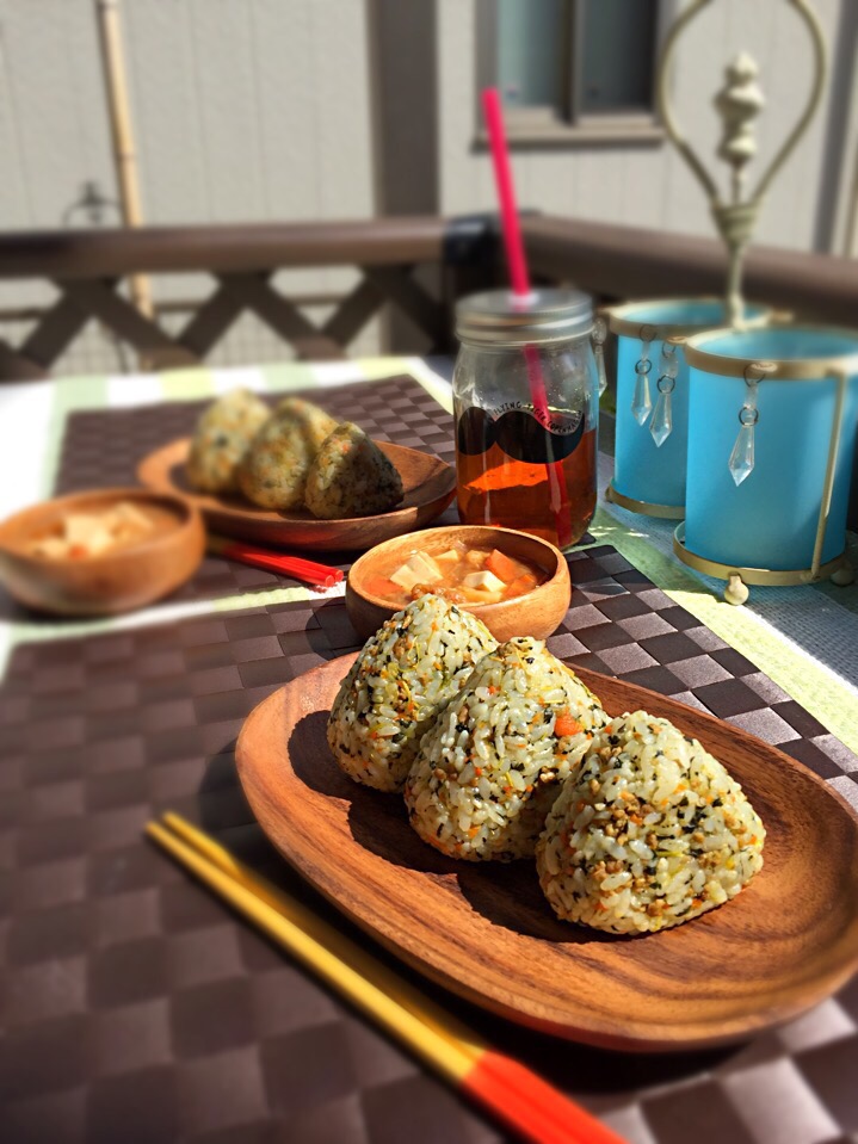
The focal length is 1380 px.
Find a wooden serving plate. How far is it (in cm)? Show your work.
Location: (302, 523)
Edges: (140, 480), (445, 506)
Size in pixels = √((445 − 140)² + (506 − 480)²) = 306 px
True size ≈ 18.2 cm
Distance from the camera = focal length × true size ÷ size in pixels = 1380 × 18.2 ÷ 306 = 82.1 cm
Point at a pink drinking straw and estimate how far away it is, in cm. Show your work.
Location: (522, 295)
Edges: (486, 87), (565, 542)
Size in pixels = √((565 − 486)² + (542 − 87)²) = 462 px
True size ≈ 21.2 cm
Distance from the camera = focal length × true size ÷ size in pixels = 1380 × 21.2 ÷ 462 = 63.3 cm
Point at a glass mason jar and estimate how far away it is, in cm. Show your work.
Location: (526, 413)
Edges: (522, 301), (536, 535)
Size in pixels = √((536 − 522)² + (535 − 301)²) = 234 px
True size ≈ 13.7 cm
Distance from the camera = focal length × true size ÷ size in pixels = 1380 × 13.7 ÷ 234 = 80.8 cm
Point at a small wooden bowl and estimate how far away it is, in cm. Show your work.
Location: (494, 616)
Edges: (349, 575), (571, 585)
Size in pixels = √((571 − 349)² + (585 − 575)²) = 222 px
True size ≈ 12.6 cm
Distance from the camera = focal length × true size ÷ size in pixels = 1380 × 12.6 ÷ 222 = 78.3 cm
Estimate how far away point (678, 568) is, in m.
0.924
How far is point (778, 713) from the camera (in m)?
0.760
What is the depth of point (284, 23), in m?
0.627
